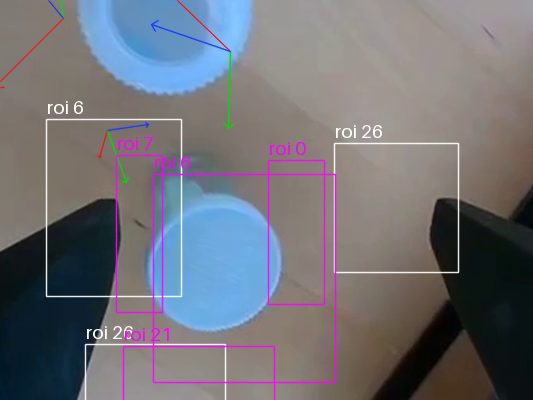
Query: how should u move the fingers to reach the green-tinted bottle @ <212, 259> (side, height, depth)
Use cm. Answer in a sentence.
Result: The hand-frame displacement from the fingertips to the green-tinted bottle @ <212, 259> is 1.2cm left, 0.1cm down and 1.2cm back.
